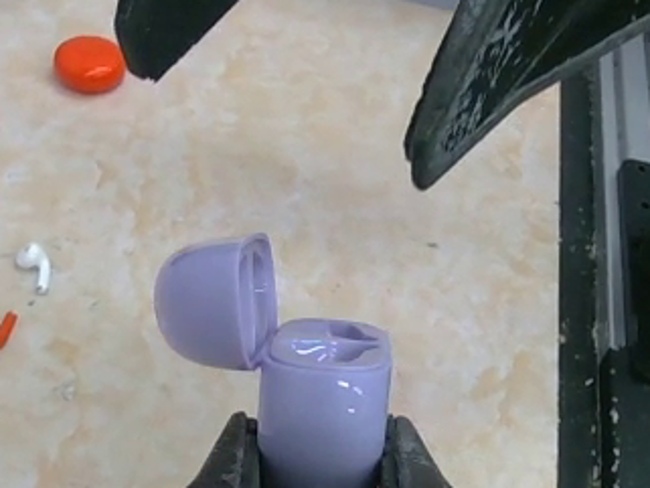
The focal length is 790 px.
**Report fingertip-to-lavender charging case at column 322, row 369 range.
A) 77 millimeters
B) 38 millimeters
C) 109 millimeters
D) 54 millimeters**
B) 38 millimeters

